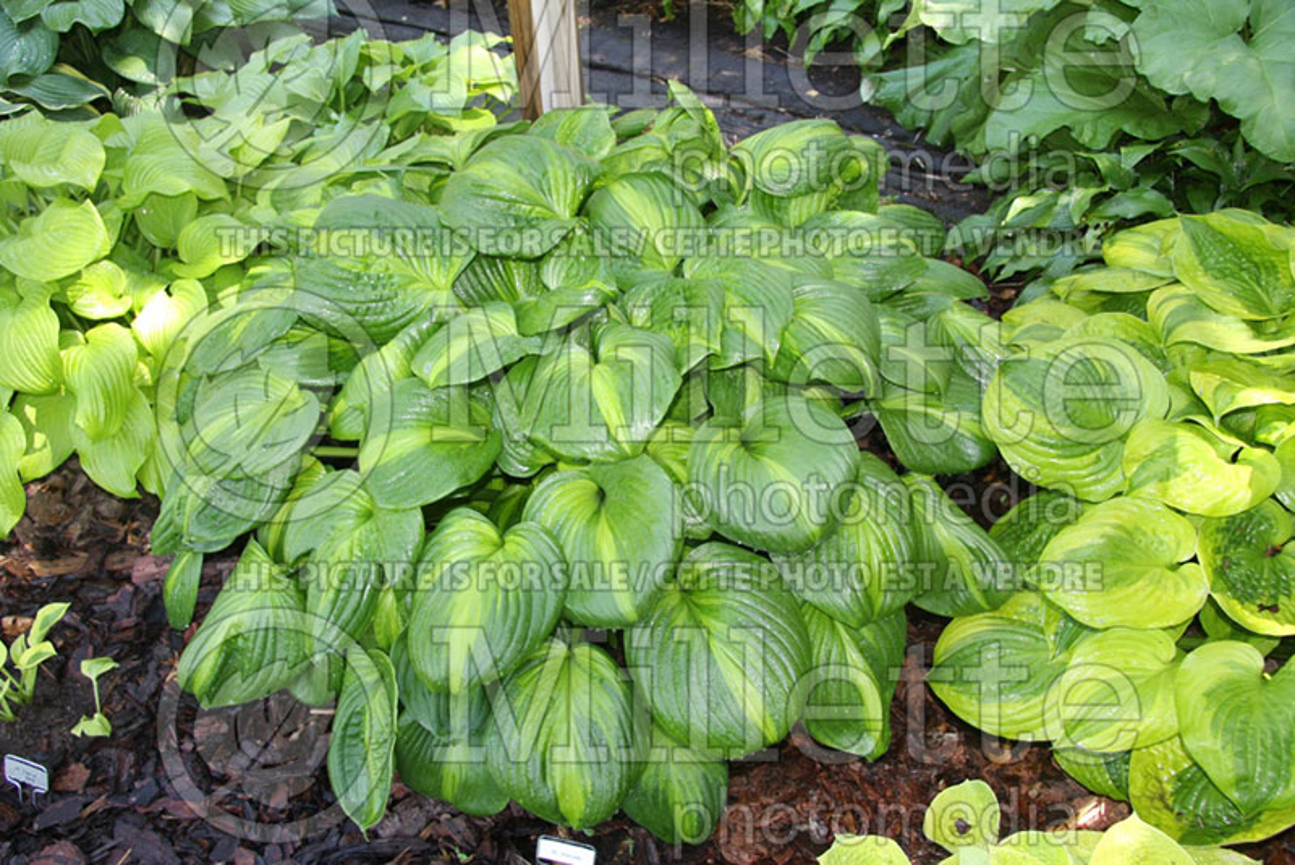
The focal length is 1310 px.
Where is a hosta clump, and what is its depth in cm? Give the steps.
Location: (581, 464)
Edge pixels: (154, 541), (989, 373)
Size in the image = sqrt((989 - 154)**2 + (541 - 373)**2) = 852 px
Actual size ~ 94.9 cm
Depth = focal length * actual size / size in the image = 1310 * 94.9 / 852 = 145.9 cm
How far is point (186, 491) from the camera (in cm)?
147.6
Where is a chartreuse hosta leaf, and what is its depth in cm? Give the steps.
Location: (722, 651)
Edge pixels: (719, 543), (726, 749)
Size in the image = sqrt((726 - 719)**2 + (749 - 543)**2) = 206 px
Actual size ~ 21.5 cm
Depth = focal length * actual size / size in the image = 1310 * 21.5 / 206 = 136.7 cm
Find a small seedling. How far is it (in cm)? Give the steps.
Location: (97, 716)
Edge pixels: (93, 734), (97, 658)
Size in the image = sqrt((97 - 93)**2 + (734 - 658)**2) = 76 px
Actual size ~ 9.4 cm
Depth = focal length * actual size / size in the image = 1310 * 9.4 / 76 = 162.0 cm
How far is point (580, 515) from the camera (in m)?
1.379
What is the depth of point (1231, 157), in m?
1.972
